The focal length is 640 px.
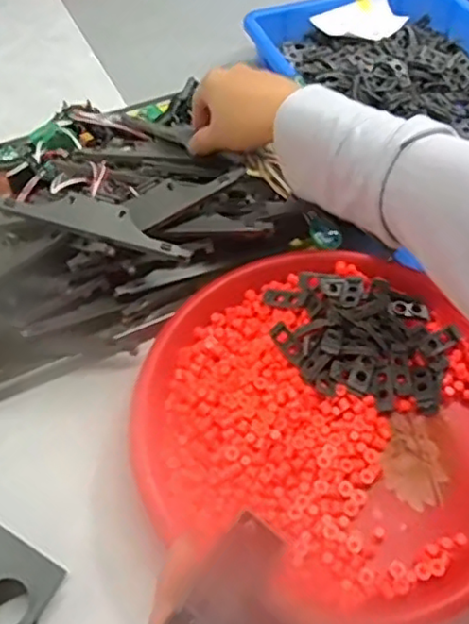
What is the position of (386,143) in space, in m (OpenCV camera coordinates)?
(0.090, -0.100, 0.363)

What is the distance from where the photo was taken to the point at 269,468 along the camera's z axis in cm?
41.0

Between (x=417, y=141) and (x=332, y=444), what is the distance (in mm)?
200

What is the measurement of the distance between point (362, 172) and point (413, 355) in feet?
0.486

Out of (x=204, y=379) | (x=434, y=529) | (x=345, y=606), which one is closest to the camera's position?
(x=345, y=606)

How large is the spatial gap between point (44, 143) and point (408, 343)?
1.190ft

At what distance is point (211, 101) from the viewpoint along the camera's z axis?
1.526 ft

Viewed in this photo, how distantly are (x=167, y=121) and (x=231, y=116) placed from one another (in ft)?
0.384

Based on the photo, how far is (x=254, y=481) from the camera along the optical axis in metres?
0.404

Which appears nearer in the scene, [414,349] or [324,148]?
[324,148]

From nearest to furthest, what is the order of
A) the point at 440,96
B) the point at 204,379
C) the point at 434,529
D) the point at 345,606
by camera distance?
the point at 345,606
the point at 434,529
the point at 204,379
the point at 440,96

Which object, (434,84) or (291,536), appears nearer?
(291,536)

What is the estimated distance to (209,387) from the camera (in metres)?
0.443

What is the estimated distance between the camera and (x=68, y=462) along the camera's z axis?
52.0 centimetres

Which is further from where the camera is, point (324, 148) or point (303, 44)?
point (303, 44)

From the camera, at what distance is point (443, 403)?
1.455ft

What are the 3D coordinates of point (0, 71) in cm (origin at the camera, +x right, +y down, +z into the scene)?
(-26.7, -27.8, 71.4)

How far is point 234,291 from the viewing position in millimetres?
490

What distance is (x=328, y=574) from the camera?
1.239 ft

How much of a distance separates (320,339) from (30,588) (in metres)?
0.231

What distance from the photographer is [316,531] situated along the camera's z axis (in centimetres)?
39.1

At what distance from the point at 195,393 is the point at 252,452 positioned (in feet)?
0.190

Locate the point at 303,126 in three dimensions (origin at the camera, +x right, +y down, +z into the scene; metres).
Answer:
(0.045, -0.120, 0.394)
